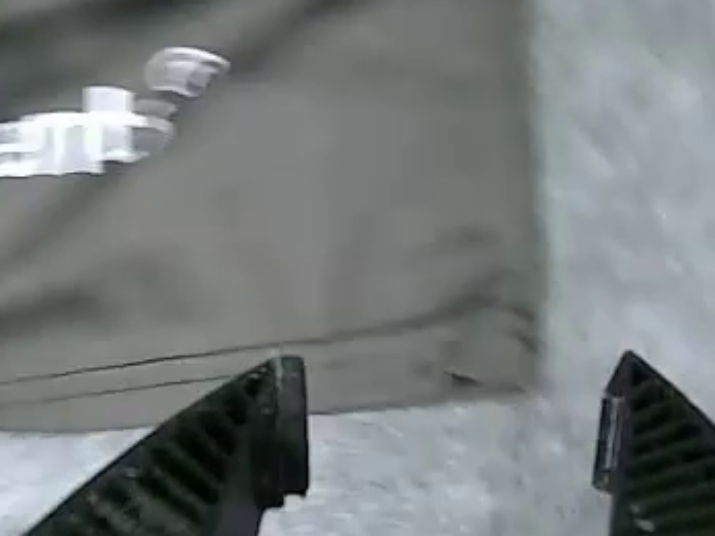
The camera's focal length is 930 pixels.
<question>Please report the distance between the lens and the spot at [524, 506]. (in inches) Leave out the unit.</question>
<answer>8.8</answer>
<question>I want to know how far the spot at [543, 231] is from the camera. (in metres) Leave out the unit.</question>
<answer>0.216</answer>
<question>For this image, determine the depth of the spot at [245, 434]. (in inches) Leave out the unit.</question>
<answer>4.5</answer>
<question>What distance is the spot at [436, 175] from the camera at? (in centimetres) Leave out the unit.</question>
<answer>21.3</answer>
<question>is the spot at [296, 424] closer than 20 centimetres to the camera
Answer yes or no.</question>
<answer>yes</answer>
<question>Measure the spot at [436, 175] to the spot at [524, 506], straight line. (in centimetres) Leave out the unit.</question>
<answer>8.1</answer>
